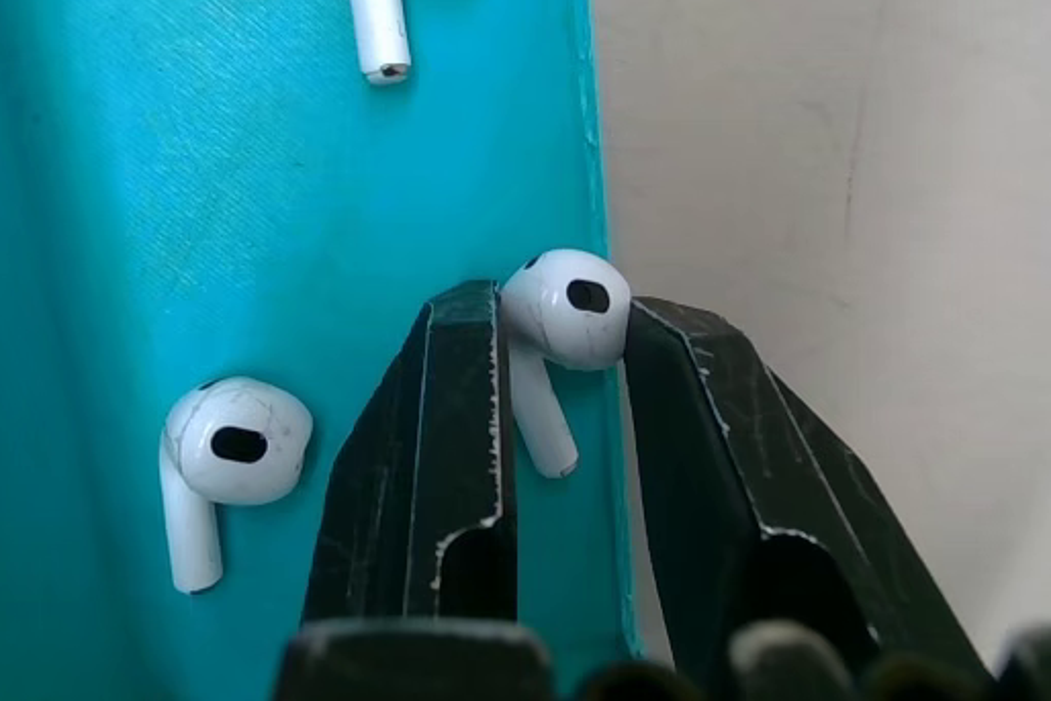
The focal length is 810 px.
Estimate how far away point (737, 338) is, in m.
0.08
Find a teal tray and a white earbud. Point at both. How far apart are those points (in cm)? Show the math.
Teal tray: pixel (142, 184), depth ~ 10.6 cm
White earbud: pixel (238, 432), depth ~ 10.4 cm
Difference across the image ~ 3.5 cm
Depth difference = 10.6 - 10.4 = 0.2 cm
Total distance = sqrt(difference across the image**2 + depth difference**2) = sqrt(3.5**2 + 0.2**2) = 3.5 cm
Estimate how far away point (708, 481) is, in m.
0.07
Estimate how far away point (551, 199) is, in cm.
11.1
